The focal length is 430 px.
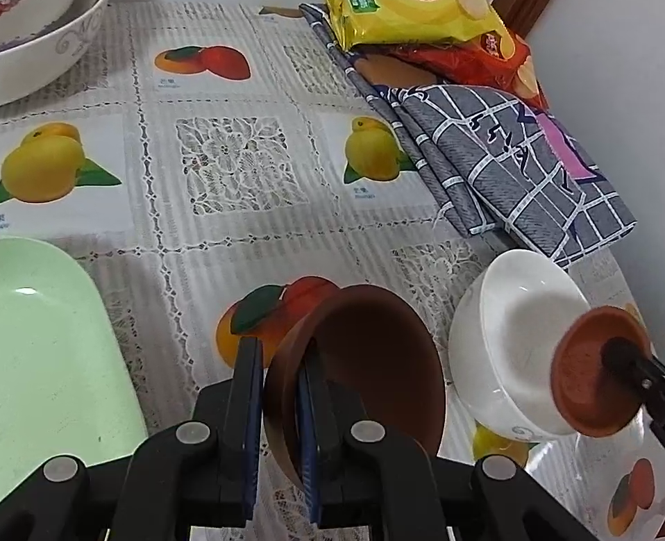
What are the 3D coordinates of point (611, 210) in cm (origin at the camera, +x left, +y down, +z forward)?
(-30.7, -5.8, 39.2)

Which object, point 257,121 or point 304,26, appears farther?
point 304,26

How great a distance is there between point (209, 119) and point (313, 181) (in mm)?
88

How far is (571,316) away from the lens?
0.267 meters

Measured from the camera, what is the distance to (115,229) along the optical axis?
8.57 inches

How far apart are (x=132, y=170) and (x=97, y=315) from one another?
4.75 inches

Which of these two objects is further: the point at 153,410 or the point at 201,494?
the point at 153,410

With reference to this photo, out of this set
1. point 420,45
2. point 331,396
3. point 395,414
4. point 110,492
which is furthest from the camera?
point 420,45

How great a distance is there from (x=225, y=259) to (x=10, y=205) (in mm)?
134

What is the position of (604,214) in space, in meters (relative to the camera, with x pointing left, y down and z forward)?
(-0.296, -0.054, 0.390)

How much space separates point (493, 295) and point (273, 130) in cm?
19.5

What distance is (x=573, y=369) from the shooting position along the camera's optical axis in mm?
201

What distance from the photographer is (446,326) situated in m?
0.280

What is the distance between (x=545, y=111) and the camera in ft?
1.481

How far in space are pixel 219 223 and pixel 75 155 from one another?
0.336ft

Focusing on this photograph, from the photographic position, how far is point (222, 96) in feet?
0.991

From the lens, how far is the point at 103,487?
2.43 inches

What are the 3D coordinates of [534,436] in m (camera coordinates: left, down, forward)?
(-0.112, 0.091, 0.204)

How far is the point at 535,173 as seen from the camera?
375 millimetres

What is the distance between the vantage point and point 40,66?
19.6 cm

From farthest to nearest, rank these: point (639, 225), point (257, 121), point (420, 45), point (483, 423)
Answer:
1. point (639, 225)
2. point (420, 45)
3. point (257, 121)
4. point (483, 423)

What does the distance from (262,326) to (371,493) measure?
167 millimetres

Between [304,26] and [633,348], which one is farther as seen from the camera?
[304,26]
